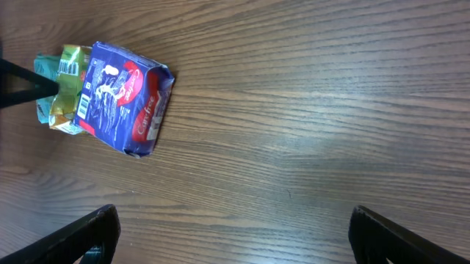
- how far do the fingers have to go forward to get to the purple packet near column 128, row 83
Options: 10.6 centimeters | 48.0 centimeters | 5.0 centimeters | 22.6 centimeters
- 22.6 centimeters
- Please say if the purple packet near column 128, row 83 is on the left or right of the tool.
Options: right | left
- left
